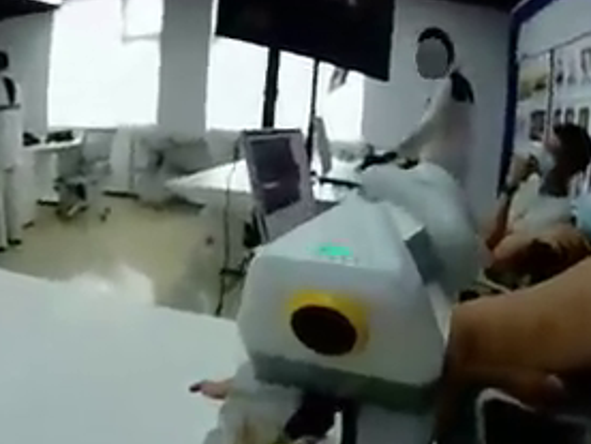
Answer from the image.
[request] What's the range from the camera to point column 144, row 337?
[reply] About 0.732 meters
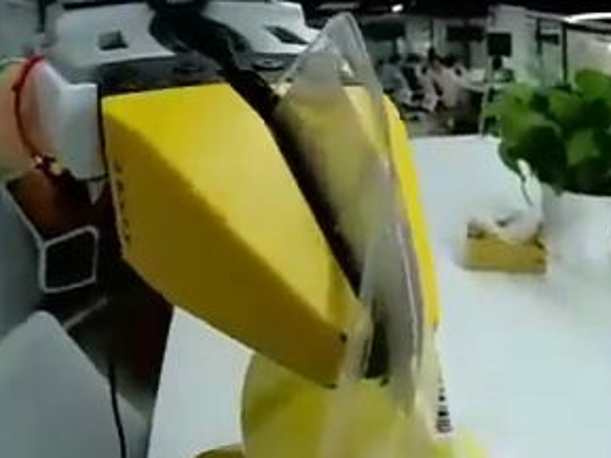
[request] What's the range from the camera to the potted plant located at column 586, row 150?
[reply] About 0.515 meters
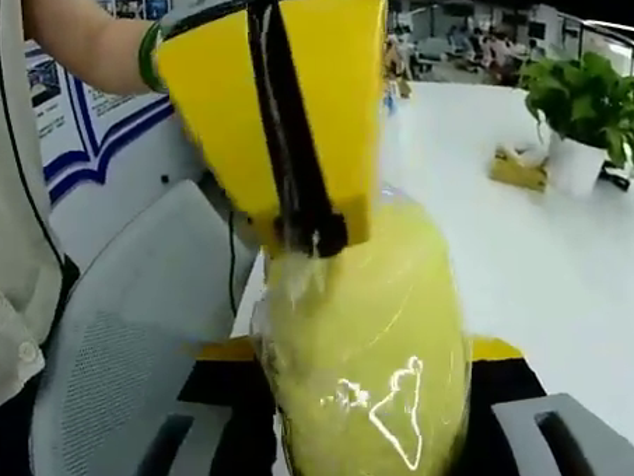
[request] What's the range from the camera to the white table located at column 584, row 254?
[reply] About 0.344 meters
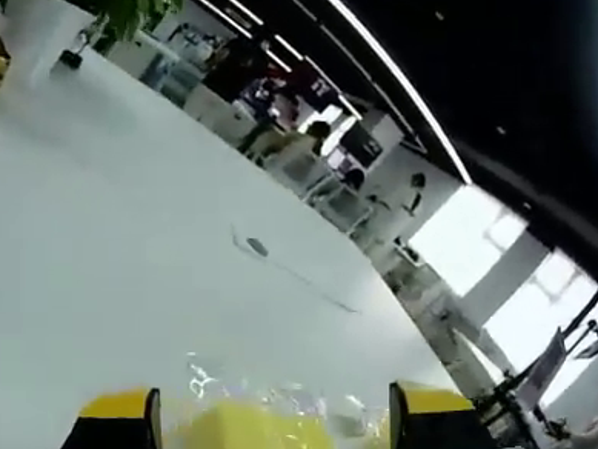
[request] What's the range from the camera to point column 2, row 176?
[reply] About 0.175 meters
